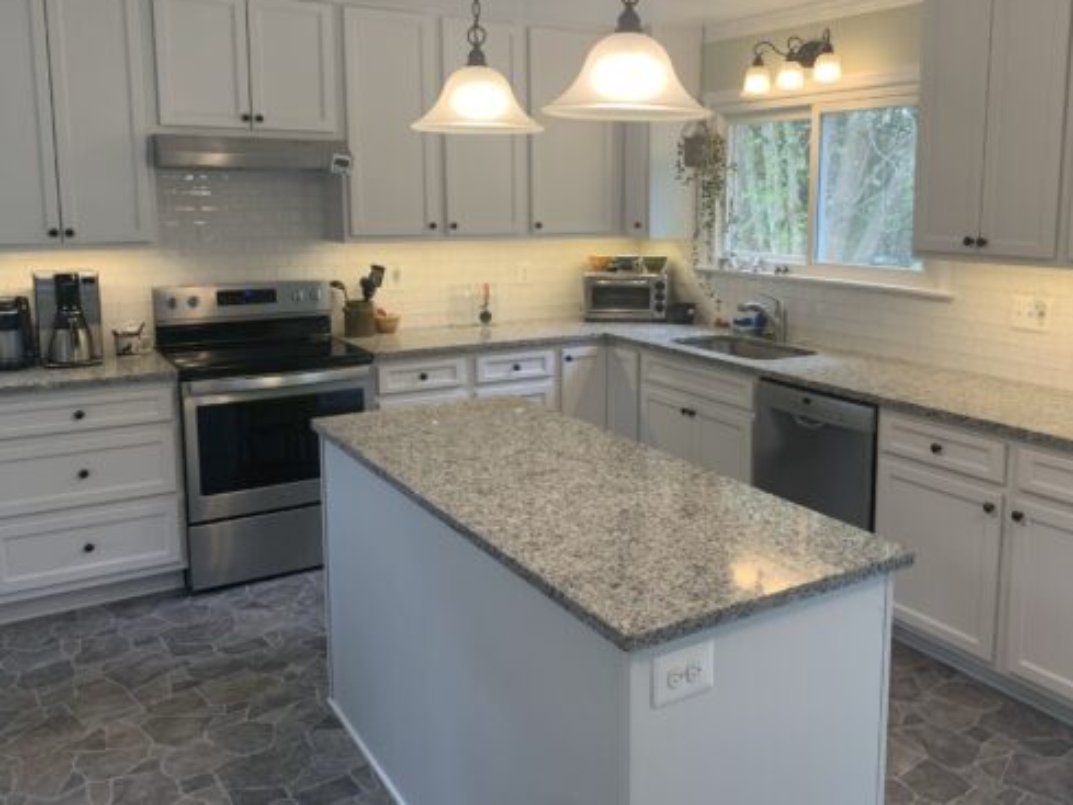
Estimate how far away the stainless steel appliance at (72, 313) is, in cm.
386.5
